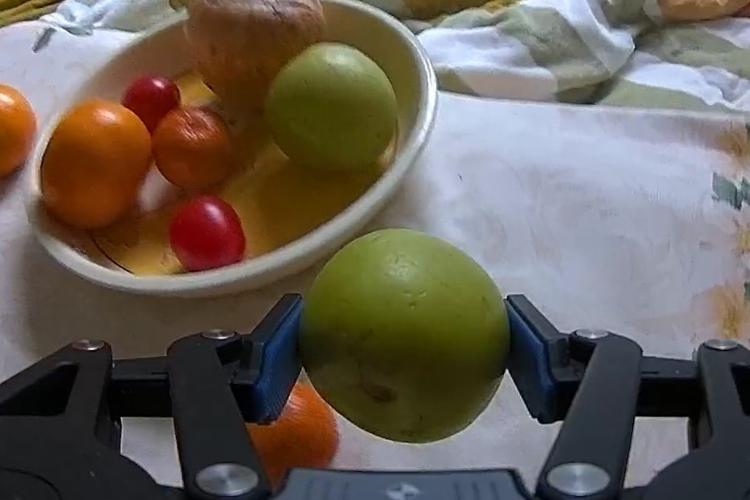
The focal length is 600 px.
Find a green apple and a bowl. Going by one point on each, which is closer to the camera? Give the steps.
Green apple: at (405, 334), depth ≈ 10.9 cm
Bowl: at (421, 90), depth ≈ 25.5 cm
Depths: 10.9 < 25.5
Closer to the camera: green apple
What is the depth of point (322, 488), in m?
0.06
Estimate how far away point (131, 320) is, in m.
0.22
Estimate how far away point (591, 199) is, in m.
0.25
